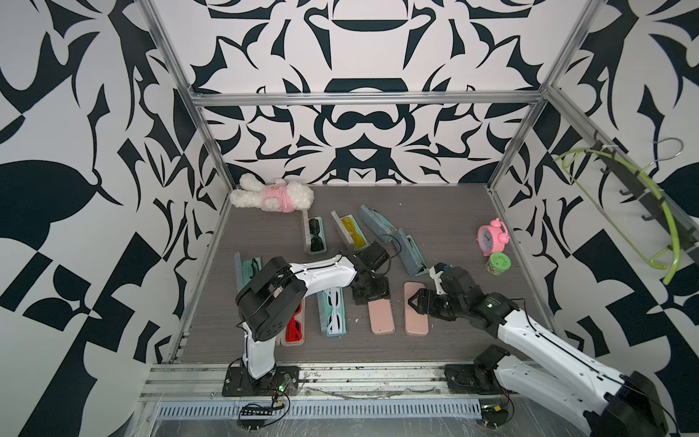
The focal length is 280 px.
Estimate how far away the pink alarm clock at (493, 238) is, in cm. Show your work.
Physical span ≈ 12.5 cm
Endpoints: (478, 245), (508, 230)
Apparent span = √((508 − 478)² + (245 − 230)²) = 34 px
Depth = focal length × physical span / apparent span = 280 × 12.5 / 34 = 102.9 cm
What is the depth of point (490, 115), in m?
1.008
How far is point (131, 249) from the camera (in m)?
0.691
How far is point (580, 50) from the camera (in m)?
0.811
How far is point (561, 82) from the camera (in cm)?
89.0
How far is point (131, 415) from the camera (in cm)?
70.3
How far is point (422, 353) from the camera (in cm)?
80.3
